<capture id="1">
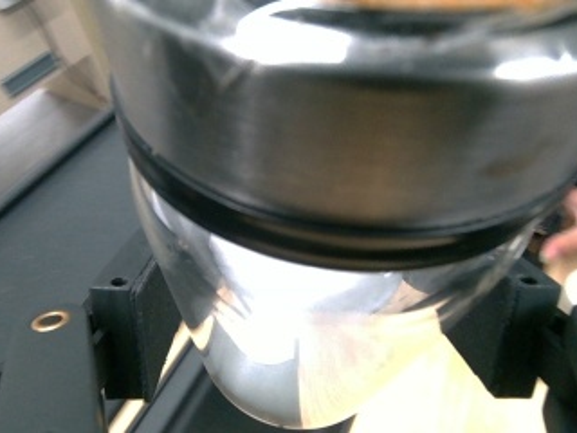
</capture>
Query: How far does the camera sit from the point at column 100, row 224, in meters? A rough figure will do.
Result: 1.5
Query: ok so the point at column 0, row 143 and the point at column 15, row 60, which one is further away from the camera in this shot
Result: point at column 0, row 143
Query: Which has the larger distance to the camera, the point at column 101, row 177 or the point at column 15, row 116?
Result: point at column 15, row 116
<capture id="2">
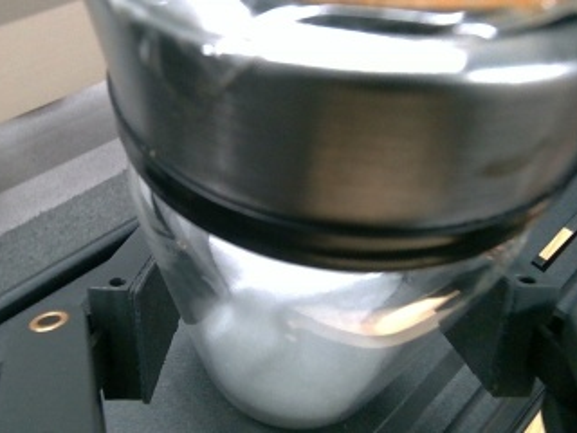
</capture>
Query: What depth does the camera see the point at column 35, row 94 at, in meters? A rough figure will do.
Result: 1.6
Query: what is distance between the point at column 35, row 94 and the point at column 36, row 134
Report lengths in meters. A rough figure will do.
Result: 0.5
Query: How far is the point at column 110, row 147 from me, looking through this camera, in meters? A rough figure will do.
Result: 1.9
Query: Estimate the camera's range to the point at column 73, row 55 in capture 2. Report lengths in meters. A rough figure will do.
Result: 1.6
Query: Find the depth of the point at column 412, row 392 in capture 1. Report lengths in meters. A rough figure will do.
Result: 0.4
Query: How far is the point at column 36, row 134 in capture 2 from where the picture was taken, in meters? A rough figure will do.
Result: 1.9
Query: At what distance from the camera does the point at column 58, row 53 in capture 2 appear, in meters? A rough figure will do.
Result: 1.5
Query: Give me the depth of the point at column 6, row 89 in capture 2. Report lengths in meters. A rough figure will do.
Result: 1.5
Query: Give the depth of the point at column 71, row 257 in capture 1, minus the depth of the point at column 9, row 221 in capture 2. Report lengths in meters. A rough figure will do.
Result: -0.2
